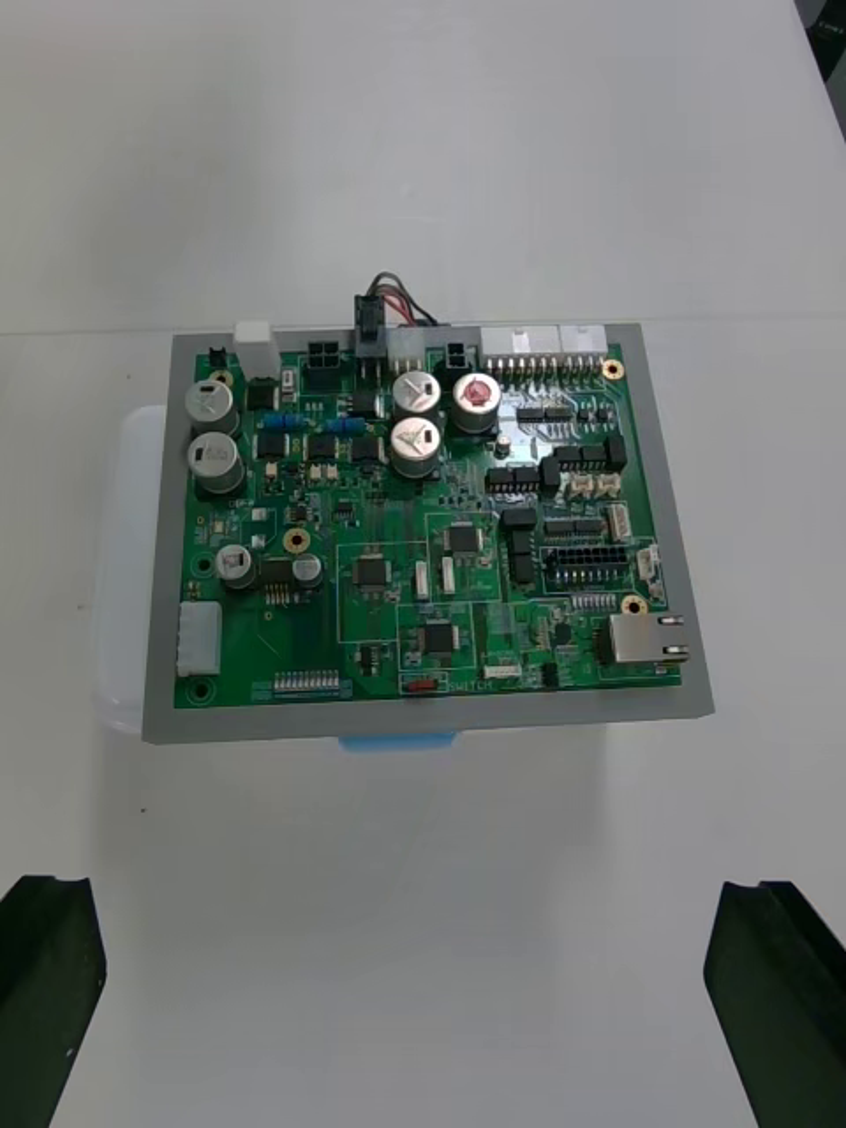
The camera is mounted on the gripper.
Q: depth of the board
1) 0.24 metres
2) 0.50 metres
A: 1
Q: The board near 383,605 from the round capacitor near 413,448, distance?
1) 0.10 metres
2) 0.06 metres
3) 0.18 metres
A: 2
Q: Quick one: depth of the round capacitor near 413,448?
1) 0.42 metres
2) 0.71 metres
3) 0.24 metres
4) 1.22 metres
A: 3
